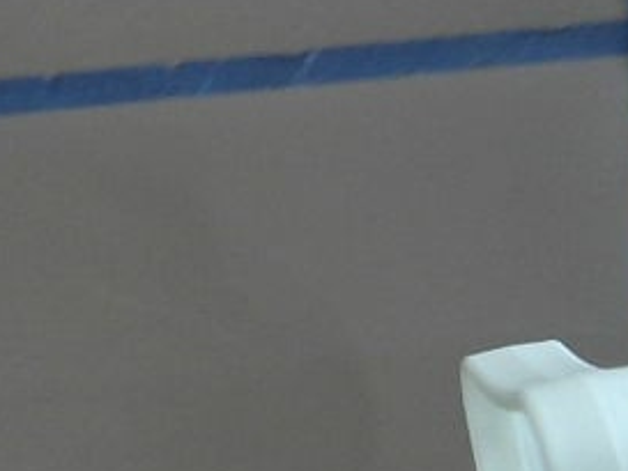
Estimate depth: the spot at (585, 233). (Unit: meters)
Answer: about 0.338 meters
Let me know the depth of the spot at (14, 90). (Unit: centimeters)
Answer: about 32.6 centimeters
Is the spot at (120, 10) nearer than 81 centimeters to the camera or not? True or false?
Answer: true
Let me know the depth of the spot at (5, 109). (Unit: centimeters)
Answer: about 32.6 centimeters
